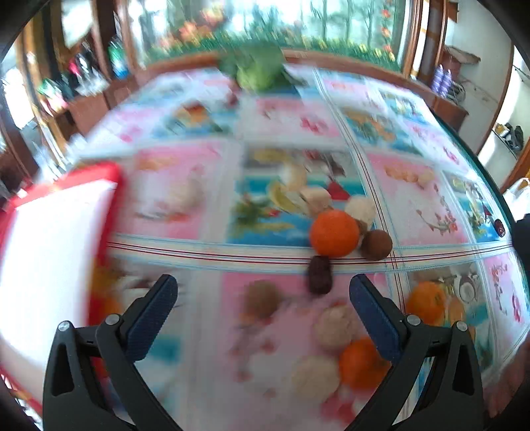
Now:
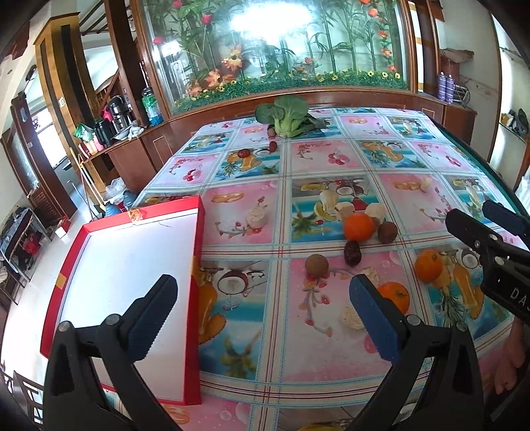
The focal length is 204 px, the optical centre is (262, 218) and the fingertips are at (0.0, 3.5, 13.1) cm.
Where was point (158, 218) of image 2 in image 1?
[73, 190]
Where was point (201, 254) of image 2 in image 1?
[110, 247]
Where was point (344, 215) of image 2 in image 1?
[314, 207]
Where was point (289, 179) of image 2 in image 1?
[241, 143]
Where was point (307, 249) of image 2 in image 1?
[250, 257]
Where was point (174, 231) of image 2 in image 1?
[86, 210]
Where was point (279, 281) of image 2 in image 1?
[202, 307]
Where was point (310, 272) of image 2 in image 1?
[251, 298]
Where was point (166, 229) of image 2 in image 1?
[82, 205]
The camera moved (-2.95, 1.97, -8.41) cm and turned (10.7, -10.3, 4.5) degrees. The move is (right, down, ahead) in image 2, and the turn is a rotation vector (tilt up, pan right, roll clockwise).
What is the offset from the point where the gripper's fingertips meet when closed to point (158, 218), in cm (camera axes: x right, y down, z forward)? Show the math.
Same point in image 1: (73, 190)
Lens distortion: too large to triangulate
Estimated depth ~ 29.1 cm
Right of the camera ~ -16.4 cm
Down from the camera ~ 0.0 cm
From the fingertips = (right, down, depth) - fingertips = (-16.4, 0.0, 29.1) - (0.0, 3.5, 13.1) = (-16.4, -3.5, 16.0) cm
Between the fingers? no
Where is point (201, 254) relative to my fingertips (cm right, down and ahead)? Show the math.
Same point in image 1: (110, 247)
Lens distortion: too large to triangulate
Estimated depth ~ 24.3 cm
Right of the camera ~ -7.6 cm
Down from the camera ~ 4.4 cm
From the fingertips = (right, down, depth) - fingertips = (-7.6, 4.4, 24.3) - (0.0, 3.5, 13.1) = (-7.6, 0.9, 11.2) cm
Between the fingers? no
